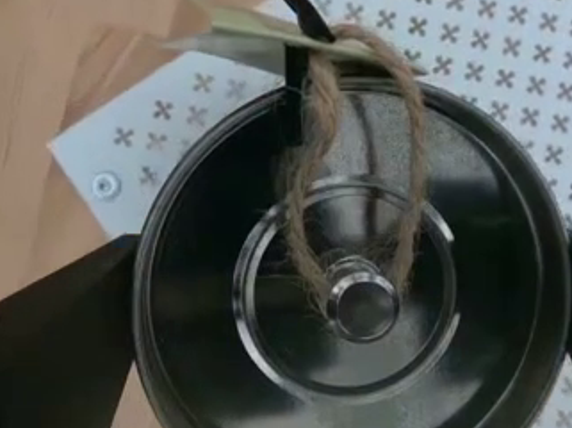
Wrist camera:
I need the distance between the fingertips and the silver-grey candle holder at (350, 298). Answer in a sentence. The separation between the fingertips and the silver-grey candle holder at (350, 298) measures 2.3 centimetres.
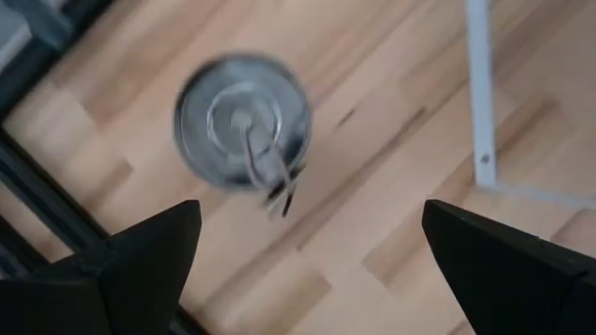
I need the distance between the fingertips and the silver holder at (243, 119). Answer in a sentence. The separation between the fingertips and the silver holder at (243, 119) measures 8.3 centimetres.
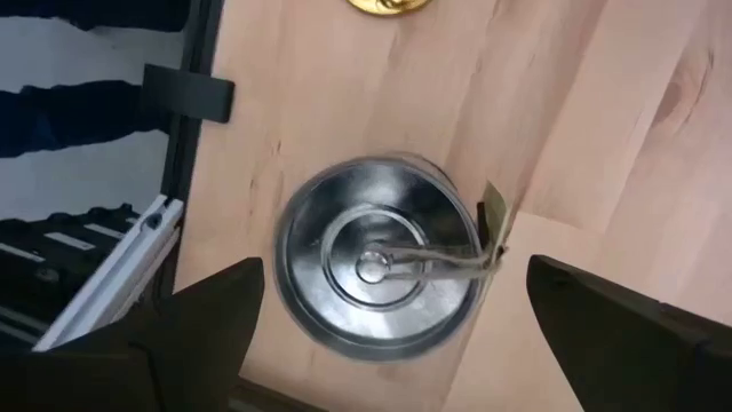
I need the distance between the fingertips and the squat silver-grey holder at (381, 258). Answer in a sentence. The separation between the fingertips and the squat silver-grey holder at (381, 258) measures 1.8 centimetres.
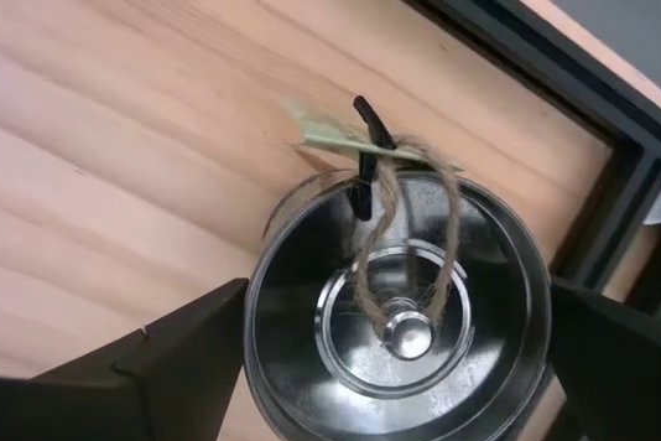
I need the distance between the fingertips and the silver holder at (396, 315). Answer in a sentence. The separation between the fingertips and the silver holder at (396, 315) measures 2.0 centimetres.
